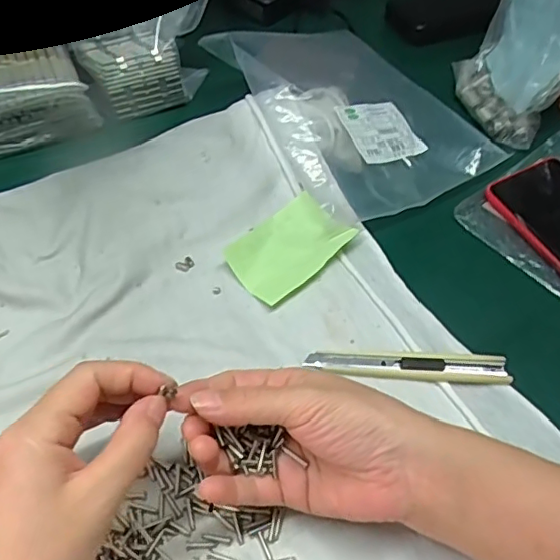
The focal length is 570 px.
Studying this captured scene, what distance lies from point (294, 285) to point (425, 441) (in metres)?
0.17

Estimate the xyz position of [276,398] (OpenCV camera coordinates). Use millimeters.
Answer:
(-2, 58, 278)

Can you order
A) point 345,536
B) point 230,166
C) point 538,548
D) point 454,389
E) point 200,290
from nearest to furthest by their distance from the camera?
1. point 538,548
2. point 345,536
3. point 454,389
4. point 200,290
5. point 230,166

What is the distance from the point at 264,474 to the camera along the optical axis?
0.30m

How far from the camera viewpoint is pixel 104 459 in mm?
245

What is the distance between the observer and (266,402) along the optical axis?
0.911 ft

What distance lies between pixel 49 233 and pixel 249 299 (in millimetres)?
164

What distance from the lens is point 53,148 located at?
53.6 cm

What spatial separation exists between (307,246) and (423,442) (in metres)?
0.20

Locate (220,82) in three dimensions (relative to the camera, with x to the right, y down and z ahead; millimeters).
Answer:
(-62, -206, 594)

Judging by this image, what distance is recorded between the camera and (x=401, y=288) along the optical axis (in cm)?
42.5

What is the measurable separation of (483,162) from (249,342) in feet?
0.91

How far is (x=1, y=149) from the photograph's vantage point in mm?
508

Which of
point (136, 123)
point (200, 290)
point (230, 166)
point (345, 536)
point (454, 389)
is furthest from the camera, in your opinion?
point (136, 123)

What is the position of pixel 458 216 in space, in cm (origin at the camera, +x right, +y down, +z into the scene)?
(14.8, -5.3, 47.1)

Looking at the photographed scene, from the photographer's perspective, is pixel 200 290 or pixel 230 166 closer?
pixel 200 290

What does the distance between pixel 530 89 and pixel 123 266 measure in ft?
1.30

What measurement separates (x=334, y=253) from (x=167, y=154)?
16.4cm

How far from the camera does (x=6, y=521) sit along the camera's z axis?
223 millimetres

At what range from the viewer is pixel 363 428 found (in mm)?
274

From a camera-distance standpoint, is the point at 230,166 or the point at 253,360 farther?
the point at 230,166

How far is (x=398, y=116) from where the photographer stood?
1.741 feet

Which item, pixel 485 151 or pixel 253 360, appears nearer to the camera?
pixel 253 360
